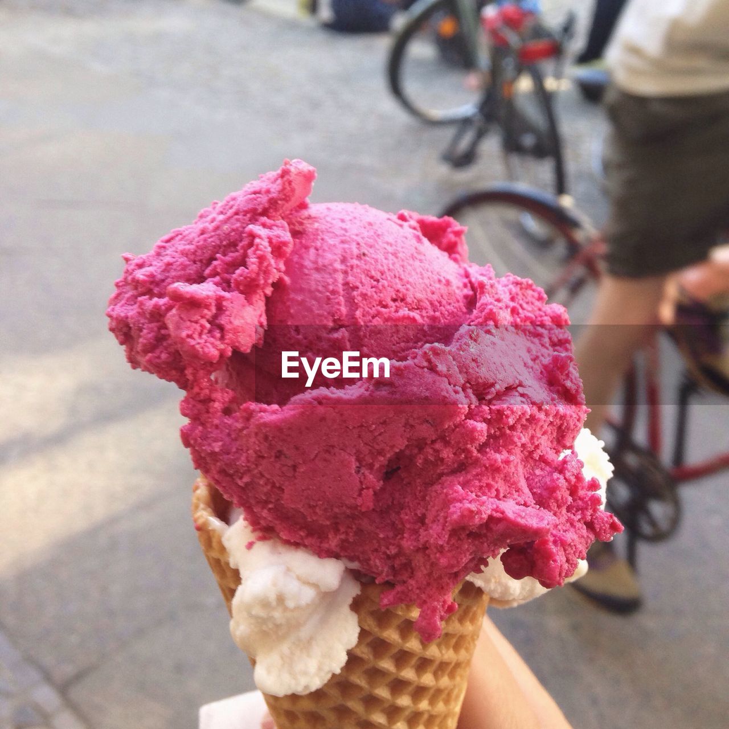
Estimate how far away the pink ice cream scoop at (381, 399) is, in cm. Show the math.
Opposite edges: (287, 160), (553, 587)
Physical size ≈ 9.6 cm
Apparent size = √((553 - 287)² + (587 - 160)²) = 503 px
Focal length ≈ 880 px
Depth = focal length × physical size / apparent size = 880 × 9.6 / 503 = 16.8 cm
